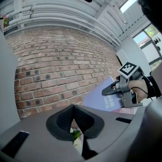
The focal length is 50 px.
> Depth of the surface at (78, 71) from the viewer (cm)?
46.6 centimeters
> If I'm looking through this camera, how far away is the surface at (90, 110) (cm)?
8.0 centimeters
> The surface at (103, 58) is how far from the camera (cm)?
80.6 centimeters
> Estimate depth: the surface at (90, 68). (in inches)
22.1 inches
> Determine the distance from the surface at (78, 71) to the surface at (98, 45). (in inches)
38.4 inches
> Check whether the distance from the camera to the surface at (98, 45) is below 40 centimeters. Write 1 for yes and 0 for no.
0
